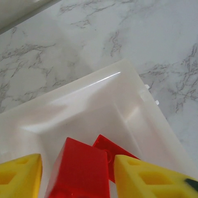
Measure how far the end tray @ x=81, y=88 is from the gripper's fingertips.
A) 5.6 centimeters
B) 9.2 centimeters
A
